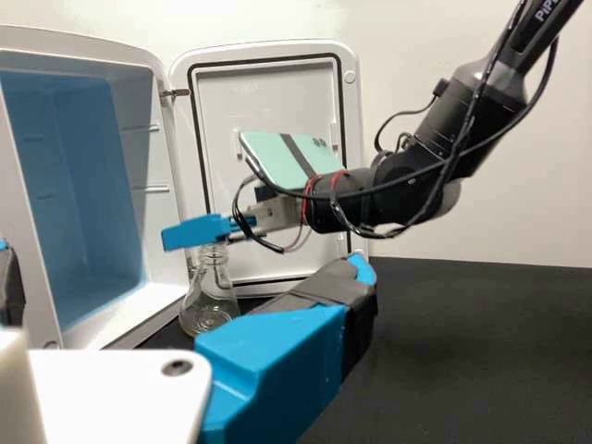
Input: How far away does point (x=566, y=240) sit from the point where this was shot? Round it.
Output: about 27 inches
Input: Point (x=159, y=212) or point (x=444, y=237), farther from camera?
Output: point (x=444, y=237)
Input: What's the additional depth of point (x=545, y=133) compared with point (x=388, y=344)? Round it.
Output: about 6 inches
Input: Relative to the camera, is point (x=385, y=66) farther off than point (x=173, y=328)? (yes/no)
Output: yes
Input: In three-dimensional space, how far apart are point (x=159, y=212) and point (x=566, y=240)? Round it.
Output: about 25 inches
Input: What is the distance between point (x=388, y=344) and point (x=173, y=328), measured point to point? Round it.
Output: about 11 inches
